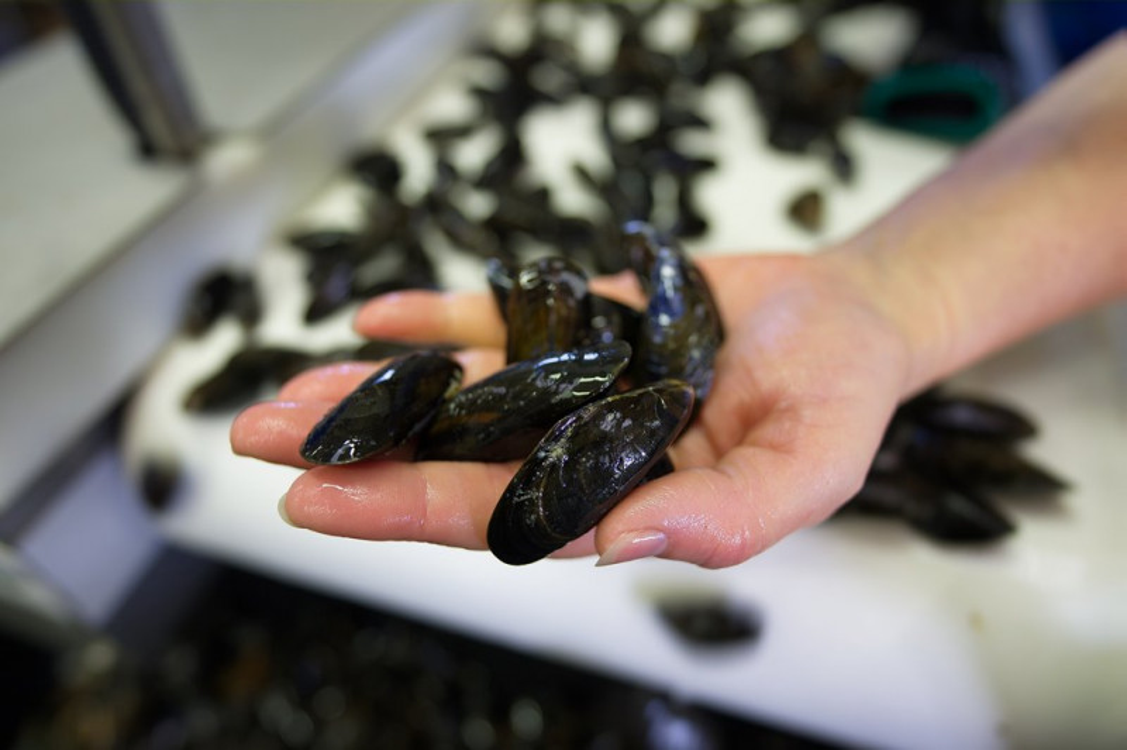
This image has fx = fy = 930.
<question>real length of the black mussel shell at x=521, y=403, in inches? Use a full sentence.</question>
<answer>At full length, the black mussel shell at x=521, y=403 measures close to 2.3 inches.</answer>
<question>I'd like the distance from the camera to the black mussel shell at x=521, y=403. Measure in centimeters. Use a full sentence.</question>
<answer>Measured from the camera, the black mussel shell at x=521, y=403 is 22.5 centimeters away.</answer>
